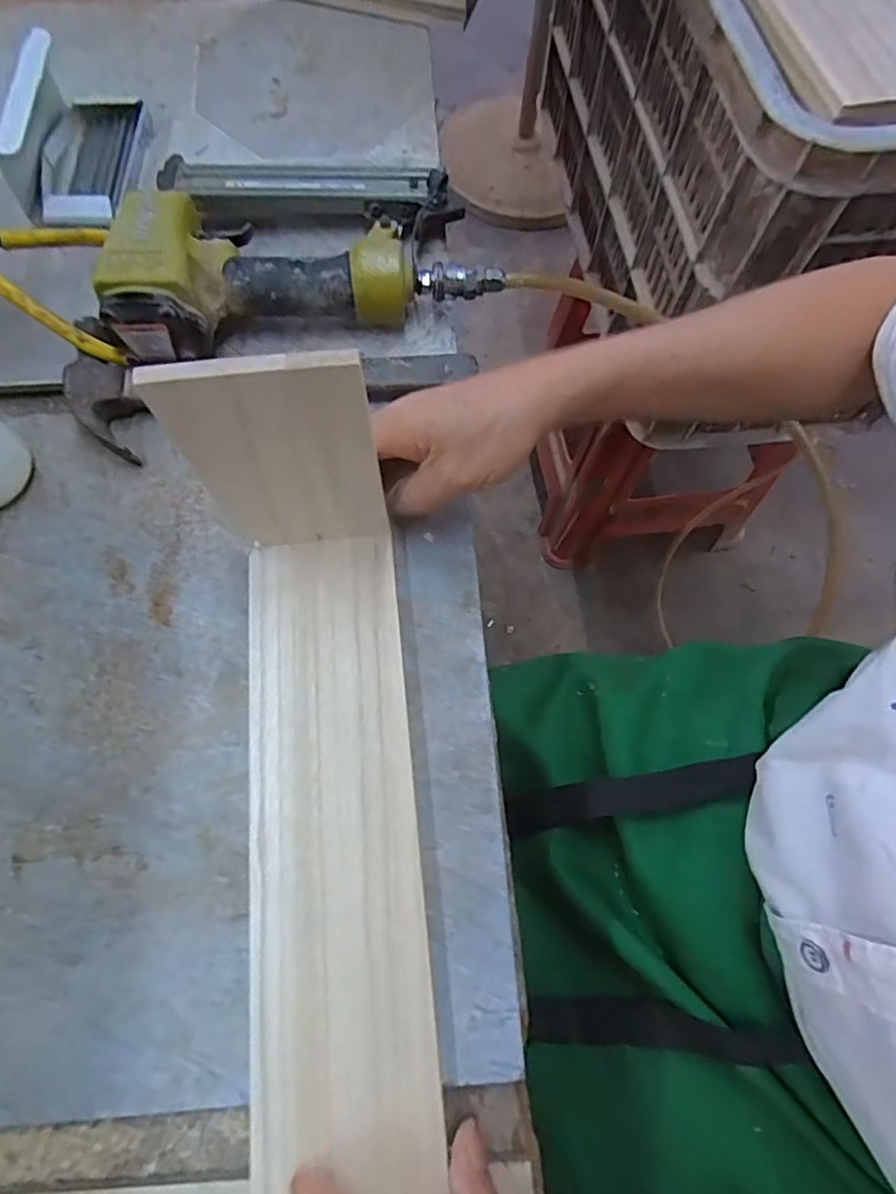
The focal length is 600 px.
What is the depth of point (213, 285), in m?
0.388
